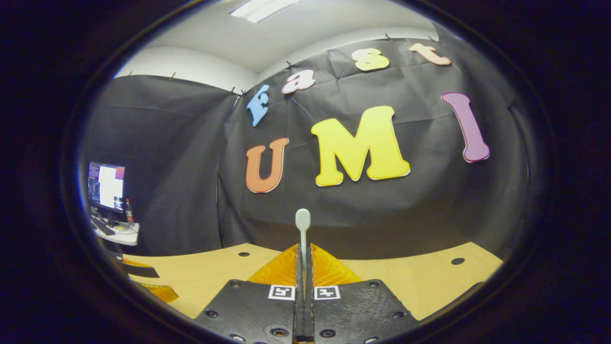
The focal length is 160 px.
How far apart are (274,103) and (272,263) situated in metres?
1.034

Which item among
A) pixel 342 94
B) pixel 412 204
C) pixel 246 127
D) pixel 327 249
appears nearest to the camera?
pixel 412 204

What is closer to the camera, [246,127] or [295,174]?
[295,174]

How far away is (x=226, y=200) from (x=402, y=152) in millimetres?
1026

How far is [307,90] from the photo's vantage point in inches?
29.75

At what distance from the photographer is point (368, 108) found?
549mm

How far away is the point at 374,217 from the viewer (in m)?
0.466

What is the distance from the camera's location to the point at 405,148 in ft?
1.461

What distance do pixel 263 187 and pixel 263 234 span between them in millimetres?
263

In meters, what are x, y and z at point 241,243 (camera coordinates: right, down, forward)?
(-0.385, 0.442, 0.767)

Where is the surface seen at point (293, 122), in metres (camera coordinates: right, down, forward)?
(-0.069, -0.324, 0.754)

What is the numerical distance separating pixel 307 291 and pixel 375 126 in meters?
0.604

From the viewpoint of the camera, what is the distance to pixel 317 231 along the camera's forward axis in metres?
0.555

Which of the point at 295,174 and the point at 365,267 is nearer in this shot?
the point at 365,267

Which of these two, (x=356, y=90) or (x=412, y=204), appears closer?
(x=412, y=204)

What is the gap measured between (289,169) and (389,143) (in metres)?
0.436

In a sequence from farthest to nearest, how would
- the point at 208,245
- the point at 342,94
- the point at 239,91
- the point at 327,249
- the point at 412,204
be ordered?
the point at 239,91 → the point at 208,245 → the point at 342,94 → the point at 327,249 → the point at 412,204

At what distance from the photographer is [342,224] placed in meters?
0.517

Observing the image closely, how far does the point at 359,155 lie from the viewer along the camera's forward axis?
53.8 centimetres

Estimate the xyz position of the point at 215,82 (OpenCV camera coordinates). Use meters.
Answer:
(-1.053, -1.229, 1.180)

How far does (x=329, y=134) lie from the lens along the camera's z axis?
622mm

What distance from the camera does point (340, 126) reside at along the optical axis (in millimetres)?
603

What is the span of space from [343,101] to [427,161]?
1.549ft
